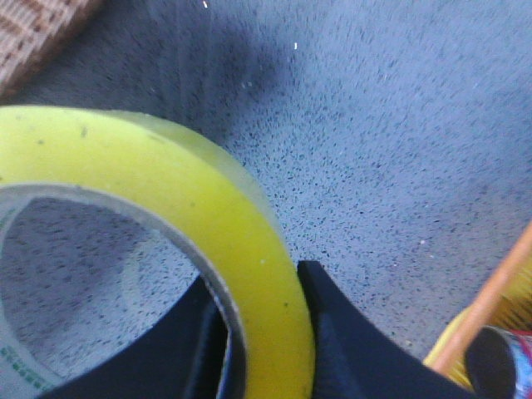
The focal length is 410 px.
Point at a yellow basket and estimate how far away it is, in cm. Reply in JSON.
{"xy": [514, 299], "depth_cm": 28.4}
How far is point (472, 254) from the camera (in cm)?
31.6
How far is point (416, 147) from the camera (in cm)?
32.8
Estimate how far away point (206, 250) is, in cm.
7.5
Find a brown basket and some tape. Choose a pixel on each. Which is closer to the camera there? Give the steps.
Brown basket: pixel (36, 27), depth ≈ 27.0 cm
Tape: pixel (148, 162), depth ≈ 7.1 cm
Depths: 7.1 < 27.0
Answer: tape
